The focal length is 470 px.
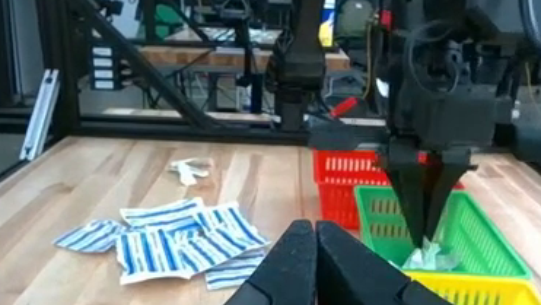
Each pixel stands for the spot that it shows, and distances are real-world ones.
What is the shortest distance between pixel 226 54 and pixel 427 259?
1493mm

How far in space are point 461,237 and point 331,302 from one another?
0.400 metres

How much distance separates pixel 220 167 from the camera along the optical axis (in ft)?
2.185

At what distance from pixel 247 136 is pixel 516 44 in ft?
1.681

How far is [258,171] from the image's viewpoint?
65.3 cm

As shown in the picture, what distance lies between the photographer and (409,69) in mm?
348

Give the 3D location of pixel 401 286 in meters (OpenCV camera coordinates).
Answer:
(0.020, 0.021, 0.073)

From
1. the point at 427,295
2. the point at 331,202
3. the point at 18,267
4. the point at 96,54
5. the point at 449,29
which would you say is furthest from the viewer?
the point at 96,54

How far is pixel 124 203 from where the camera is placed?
0.543 meters

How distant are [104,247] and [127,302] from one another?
8.9cm

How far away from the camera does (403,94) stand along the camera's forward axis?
1.175 ft

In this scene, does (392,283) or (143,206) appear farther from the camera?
(143,206)

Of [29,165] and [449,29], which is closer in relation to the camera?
[449,29]

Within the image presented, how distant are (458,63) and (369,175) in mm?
260

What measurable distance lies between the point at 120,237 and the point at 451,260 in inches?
12.37

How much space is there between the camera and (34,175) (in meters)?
0.615

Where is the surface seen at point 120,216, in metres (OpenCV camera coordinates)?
(-0.161, 0.069, 0.513)

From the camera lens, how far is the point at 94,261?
42.9 centimetres

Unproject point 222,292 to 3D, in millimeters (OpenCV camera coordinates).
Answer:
(-40, 116, 392)

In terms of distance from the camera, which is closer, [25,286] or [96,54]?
[25,286]

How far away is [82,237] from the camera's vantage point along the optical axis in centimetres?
46.6

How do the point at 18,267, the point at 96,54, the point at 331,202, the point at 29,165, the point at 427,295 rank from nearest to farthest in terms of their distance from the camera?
the point at 427,295 < the point at 18,267 < the point at 331,202 < the point at 29,165 < the point at 96,54

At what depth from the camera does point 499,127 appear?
14.51 inches
